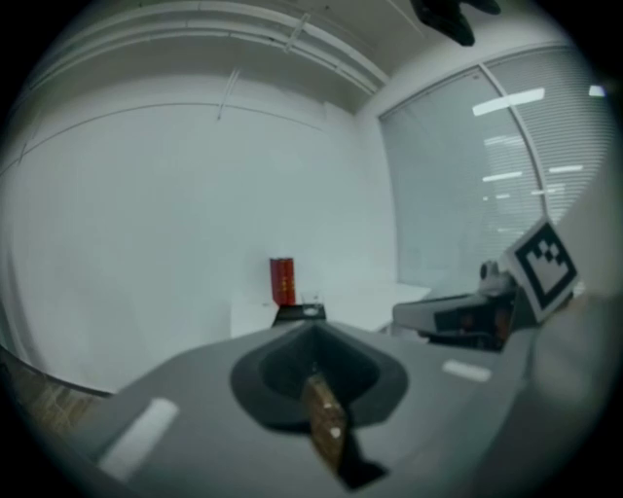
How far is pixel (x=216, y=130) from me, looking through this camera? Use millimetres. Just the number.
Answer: 711
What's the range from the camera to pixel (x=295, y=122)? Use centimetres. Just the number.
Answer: 99.2
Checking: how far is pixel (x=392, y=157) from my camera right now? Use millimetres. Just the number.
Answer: 1072
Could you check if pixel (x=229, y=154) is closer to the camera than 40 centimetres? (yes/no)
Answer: No.
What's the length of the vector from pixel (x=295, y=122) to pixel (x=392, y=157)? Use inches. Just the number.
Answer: 34.8
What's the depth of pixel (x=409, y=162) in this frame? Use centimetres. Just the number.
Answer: 96.3
